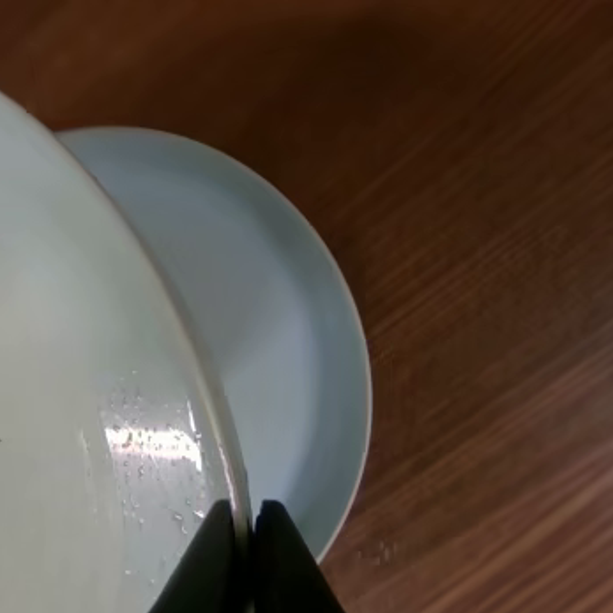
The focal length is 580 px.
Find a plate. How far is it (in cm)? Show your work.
Pixel: (239, 249)
Opposite edges: (161, 133), (353, 495)
Size in the image = sqrt((353 - 161)^2 + (495 - 133)^2) = 410 px
Actual size: about 14.2 cm
Depth = focal length * actual size / size in the image = 580 * 14.2 / 410 = 20.1 cm
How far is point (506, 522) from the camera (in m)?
0.189
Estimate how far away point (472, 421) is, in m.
0.191
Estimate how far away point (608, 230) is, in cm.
18.5
